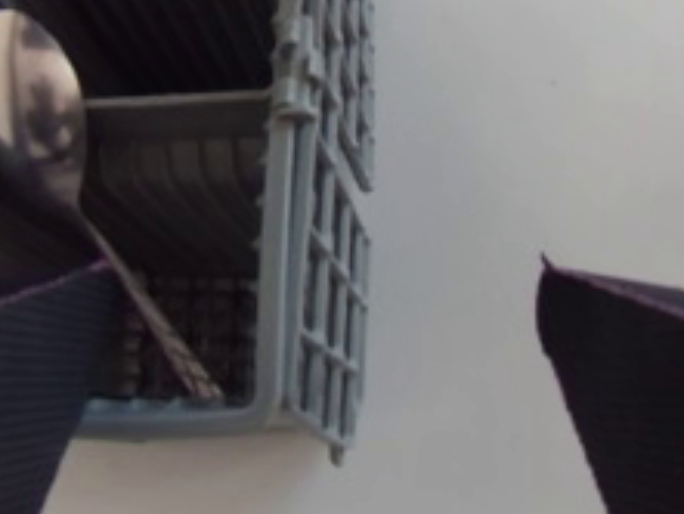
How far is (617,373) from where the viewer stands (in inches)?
3.42

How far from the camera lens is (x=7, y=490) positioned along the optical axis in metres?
0.076

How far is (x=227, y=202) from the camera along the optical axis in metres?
0.141

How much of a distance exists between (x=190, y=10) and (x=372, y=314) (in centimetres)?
10.8

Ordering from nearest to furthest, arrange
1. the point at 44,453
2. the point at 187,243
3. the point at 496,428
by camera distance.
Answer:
1. the point at 44,453
2. the point at 187,243
3. the point at 496,428

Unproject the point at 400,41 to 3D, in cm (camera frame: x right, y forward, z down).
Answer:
(2.2, 24.5, -7.7)

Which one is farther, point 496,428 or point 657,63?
point 657,63

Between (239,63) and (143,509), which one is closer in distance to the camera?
(239,63)

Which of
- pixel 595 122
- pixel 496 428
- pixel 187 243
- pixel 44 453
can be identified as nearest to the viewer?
pixel 44 453

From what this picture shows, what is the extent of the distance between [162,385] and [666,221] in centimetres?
16.9

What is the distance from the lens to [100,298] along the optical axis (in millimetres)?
102

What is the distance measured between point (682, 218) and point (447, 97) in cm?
9.2

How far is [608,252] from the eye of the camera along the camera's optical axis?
0.216 m

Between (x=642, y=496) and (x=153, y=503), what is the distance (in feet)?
0.557

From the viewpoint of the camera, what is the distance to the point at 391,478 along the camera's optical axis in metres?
0.206

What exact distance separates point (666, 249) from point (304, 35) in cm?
15.5

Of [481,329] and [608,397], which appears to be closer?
[608,397]

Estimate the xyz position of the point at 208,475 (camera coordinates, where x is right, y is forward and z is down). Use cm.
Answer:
(-4.1, 21.3, 7.0)

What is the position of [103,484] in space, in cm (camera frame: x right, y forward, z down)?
(-7.6, 21.5, 7.8)

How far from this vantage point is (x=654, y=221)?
0.216m

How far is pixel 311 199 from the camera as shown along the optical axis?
4.41 inches

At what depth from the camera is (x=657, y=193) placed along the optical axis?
21.8cm

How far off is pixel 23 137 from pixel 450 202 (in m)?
0.144
